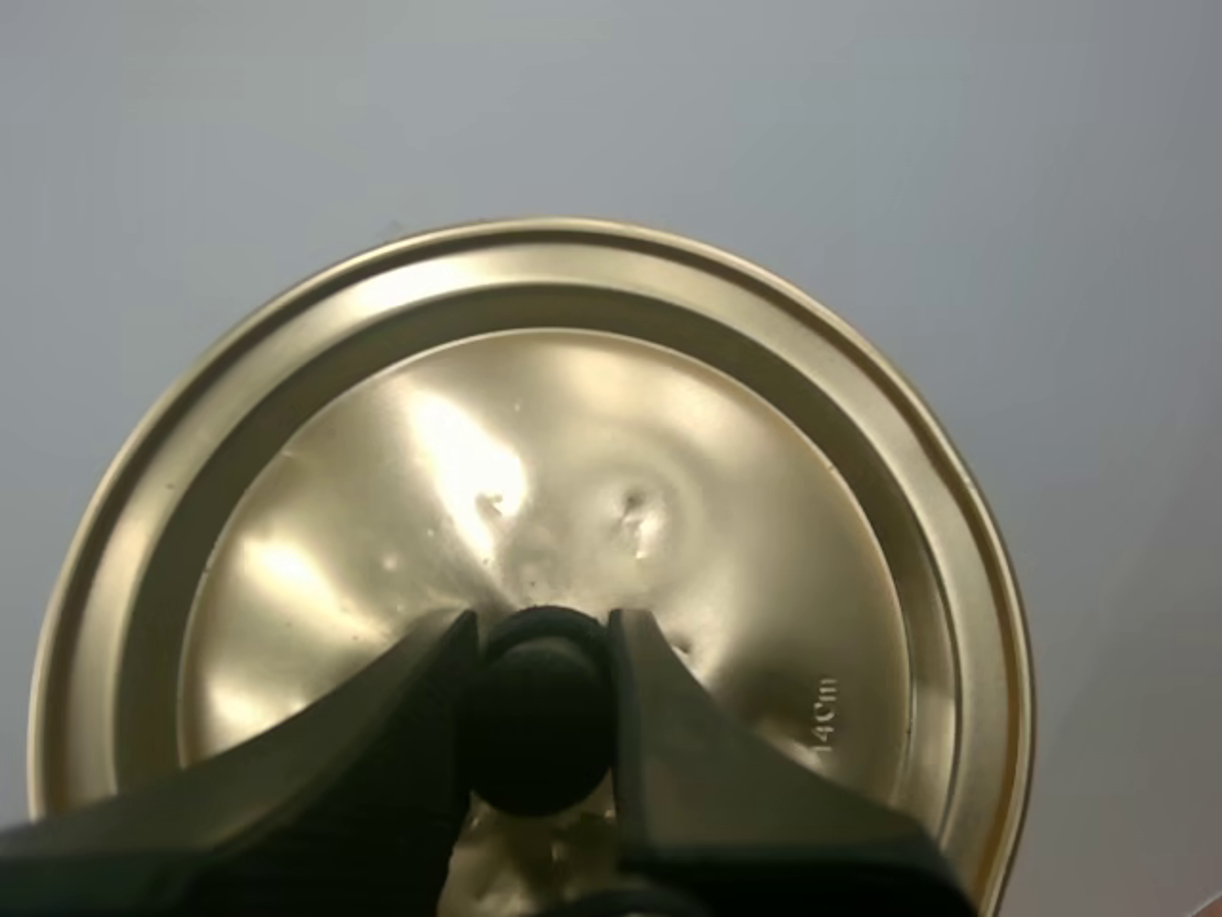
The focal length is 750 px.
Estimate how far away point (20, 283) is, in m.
0.308
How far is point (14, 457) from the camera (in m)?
0.319
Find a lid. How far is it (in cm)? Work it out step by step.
Pixel: (493, 419)
Edge pixels: (96, 494), (1014, 589)
Span in the image = √((1014 - 96)² + (589 - 494)²) = 923 px
True span ≈ 16.2 cm
Depth = focal length × true span / span in the image = 750 × 16.2 / 923 = 13.2 cm
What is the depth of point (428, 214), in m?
0.313
